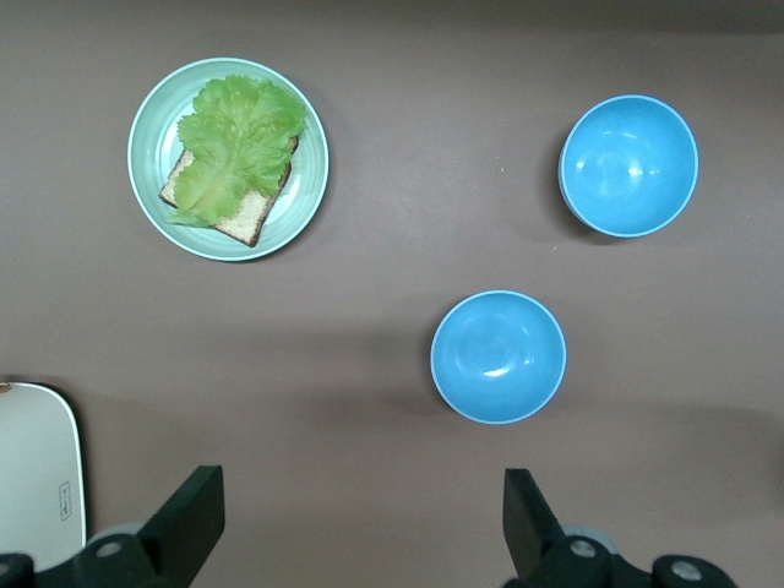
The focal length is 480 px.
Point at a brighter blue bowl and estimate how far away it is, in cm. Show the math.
Pixel: (630, 159)
Edge pixels: (571, 131), (688, 201)
Apparent span = √((688 - 571)² + (201 - 131)²) = 136 px
Physical span ≈ 13.1 cm
Depth = focal length · physical span / apparent span = 480 · 13.1 / 136 = 46.2 cm
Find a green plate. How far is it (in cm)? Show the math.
Pixel: (153, 143)
Edge pixels: (227, 58), (227, 260)
Apparent span = 260 - 58 = 202 px
Physical span ≈ 20.2 cm
Depth = focal length · physical span / apparent span = 480 · 20.2 / 202 = 48.0 cm
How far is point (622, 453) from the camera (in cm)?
53.3
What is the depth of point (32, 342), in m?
0.511
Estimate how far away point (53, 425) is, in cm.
48.0
